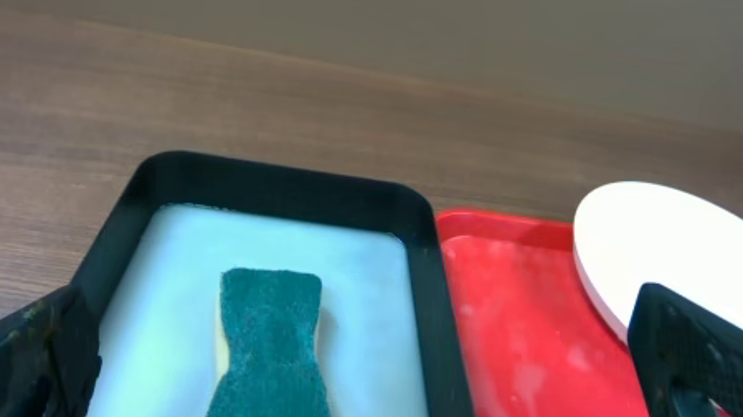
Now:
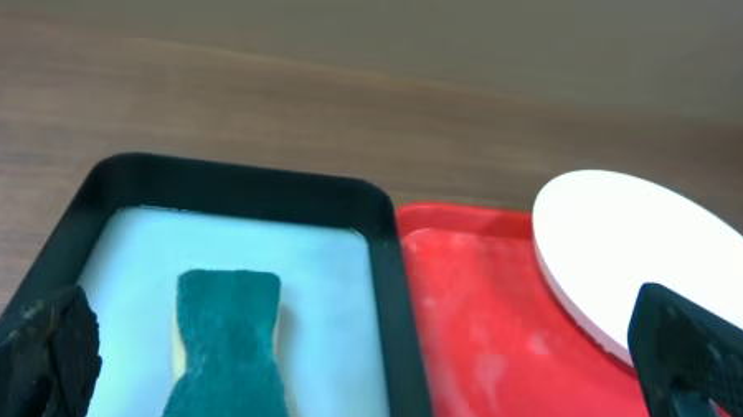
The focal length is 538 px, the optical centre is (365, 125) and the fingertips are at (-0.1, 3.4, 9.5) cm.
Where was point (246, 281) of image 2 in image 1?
[288, 281]
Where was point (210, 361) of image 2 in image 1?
[253, 359]
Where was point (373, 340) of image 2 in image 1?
[412, 346]
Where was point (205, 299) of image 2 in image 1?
[248, 297]
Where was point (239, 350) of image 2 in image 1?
[282, 350]
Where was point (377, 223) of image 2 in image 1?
[415, 228]
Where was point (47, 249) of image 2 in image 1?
[97, 243]
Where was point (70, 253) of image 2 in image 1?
[118, 247]
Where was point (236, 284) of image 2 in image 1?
[278, 284]
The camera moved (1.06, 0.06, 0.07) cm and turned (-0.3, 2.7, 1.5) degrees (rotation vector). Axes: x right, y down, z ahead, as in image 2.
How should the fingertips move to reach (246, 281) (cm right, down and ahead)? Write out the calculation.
In image 1: (288, 281)
Lens distortion: small
With the camera's turn undone = (288, 281) rotated by (0.3, -2.7, -1.5) degrees = (266, 281)
Parallax in x = 266 - 246 = 20 px
Pixels from centre = 266 - 365 = -99 px
Depth = (focal length · move right - pixels from centre · move ahead) / parallax = (538 · 1.06 - (-99) · 0.07) / 20 = (570.28 - (-6.93)) / 20 = 577.21 / 20 = 28.9 cm
Right of the camera = (x - centre x) · depth / focal length = (246 - 365) · 28.9 / 538 = -6.4 cm
Down from the camera = (y - centre y) · depth / focal length = (281 - 125) · 28.9 / 538 = 8.4 cm
Offset = (right, down, depth) - fingertips = (-6.4, 8.4, 28.9) - (-0.1, 3.4, 9.5) = (-6.3, 5.0, 19.4) cm
Between the fingers? no
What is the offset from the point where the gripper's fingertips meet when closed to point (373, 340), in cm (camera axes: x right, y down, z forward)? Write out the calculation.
In image 1: (412, 346)
Lens distortion: small
With the camera's turn undone = (412, 346) rotated by (0.3, -2.7, -1.5) degrees = (392, 341)
Parallax in x = 392 - 373 = 19 px
Pixels from centre = 392 - 365 = 27 px
Depth = (focal length · move right - pixels from centre · move ahead) / parallax = (538 · 1.06 - 27 · 0.07) / 19 = (570.28 - 1.89) / 19 = 568.39 / 19 = 29.9 cm
Right of the camera ≈ 0.5 cm
Down from the camera ≈ 12.1 cm
Offset = (right, down, depth) - fingertips = (0.5, 12.1, 29.9) - (-0.1, 3.4, 9.5) = (0.6, 8.7, 20.4) cm
Between the fingers? no
